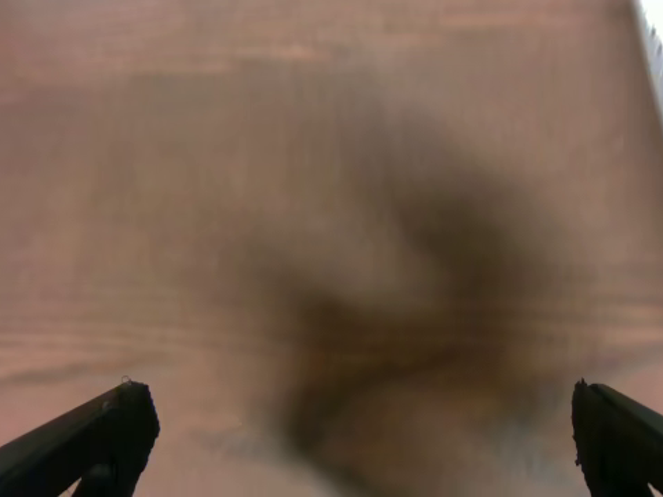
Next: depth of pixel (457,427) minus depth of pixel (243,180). -7 centimetres
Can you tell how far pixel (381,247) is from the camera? 22 centimetres
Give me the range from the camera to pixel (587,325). 19 centimetres
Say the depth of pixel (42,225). 27 centimetres
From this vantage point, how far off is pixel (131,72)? 30 centimetres
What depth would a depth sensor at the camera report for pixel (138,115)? 29 centimetres
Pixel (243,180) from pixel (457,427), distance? 17 centimetres
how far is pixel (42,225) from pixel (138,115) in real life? 9 centimetres
